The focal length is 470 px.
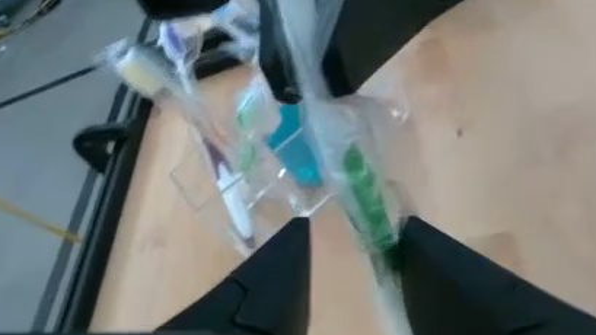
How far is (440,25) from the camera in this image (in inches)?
17.43

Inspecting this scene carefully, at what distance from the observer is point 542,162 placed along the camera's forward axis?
318mm

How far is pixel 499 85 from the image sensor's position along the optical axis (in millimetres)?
372

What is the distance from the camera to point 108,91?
2440 mm

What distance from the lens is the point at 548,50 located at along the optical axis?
37.2cm

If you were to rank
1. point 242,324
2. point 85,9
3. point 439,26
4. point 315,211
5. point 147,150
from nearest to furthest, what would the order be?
point 242,324, point 315,211, point 439,26, point 147,150, point 85,9

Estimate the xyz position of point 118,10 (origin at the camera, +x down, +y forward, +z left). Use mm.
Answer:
(-1021, 3045, 1167)

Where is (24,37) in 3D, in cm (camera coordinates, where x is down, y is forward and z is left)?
(-96.0, 344.9, 201.6)

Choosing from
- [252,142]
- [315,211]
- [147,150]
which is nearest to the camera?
[252,142]

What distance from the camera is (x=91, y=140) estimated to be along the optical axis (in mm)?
530

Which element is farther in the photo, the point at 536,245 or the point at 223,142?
the point at 223,142

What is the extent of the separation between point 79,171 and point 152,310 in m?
1.925

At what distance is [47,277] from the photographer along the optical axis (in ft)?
5.845

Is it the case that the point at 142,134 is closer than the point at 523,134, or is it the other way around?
the point at 523,134

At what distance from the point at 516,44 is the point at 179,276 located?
1.124 feet

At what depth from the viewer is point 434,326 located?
8.3cm

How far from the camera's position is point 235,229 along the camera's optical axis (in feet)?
1.278

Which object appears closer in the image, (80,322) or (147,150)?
(80,322)

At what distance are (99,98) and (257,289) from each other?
2.600 metres

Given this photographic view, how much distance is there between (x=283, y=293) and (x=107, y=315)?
383 millimetres

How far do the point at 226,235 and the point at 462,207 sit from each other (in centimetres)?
19.2

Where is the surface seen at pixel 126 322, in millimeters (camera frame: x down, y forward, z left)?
(126, 389, 140)

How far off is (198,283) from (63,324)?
120 mm
